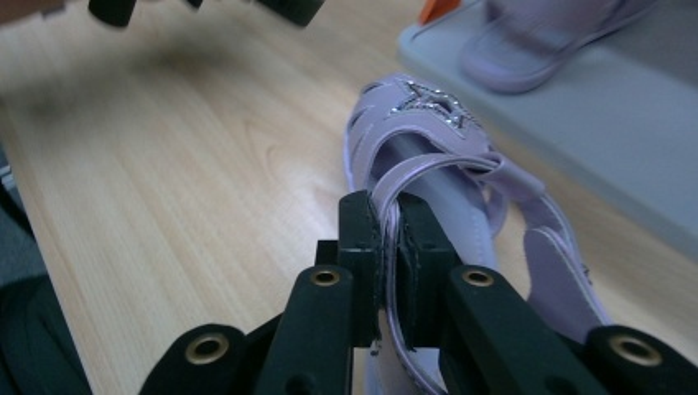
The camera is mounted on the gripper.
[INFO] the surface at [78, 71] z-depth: 27.0 cm
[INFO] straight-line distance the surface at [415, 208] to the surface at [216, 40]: 25.6 cm
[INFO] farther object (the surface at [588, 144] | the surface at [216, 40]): the surface at [216, 40]
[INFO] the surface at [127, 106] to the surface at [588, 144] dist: 28.6 cm
